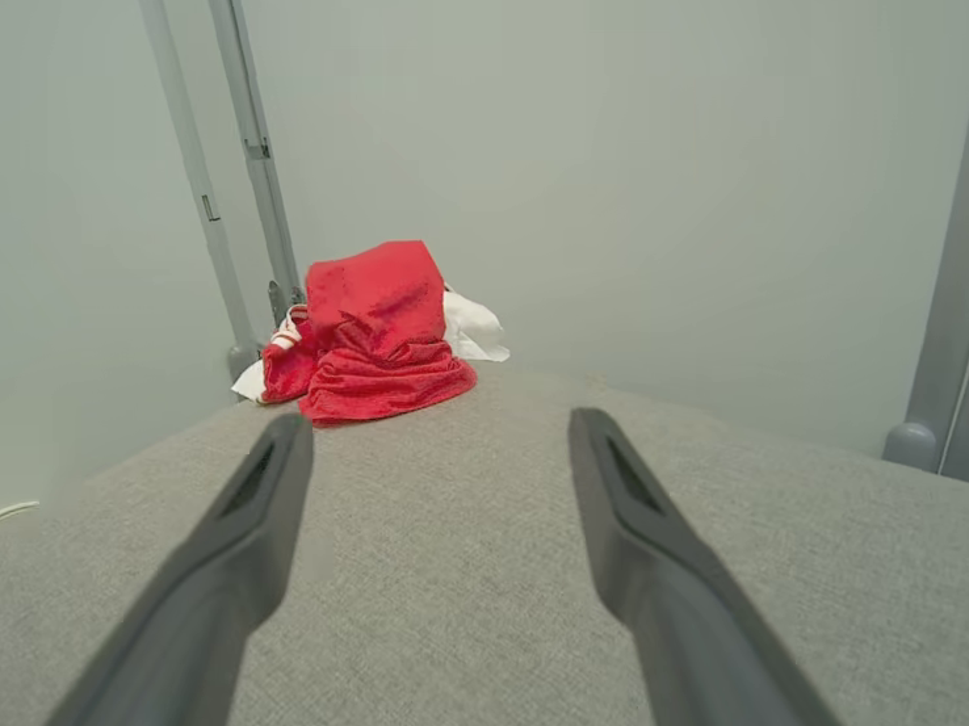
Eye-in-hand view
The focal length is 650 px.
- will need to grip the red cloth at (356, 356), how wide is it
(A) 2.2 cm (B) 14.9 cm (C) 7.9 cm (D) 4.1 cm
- (B) 14.9 cm
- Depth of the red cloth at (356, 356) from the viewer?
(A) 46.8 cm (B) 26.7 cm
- (A) 46.8 cm
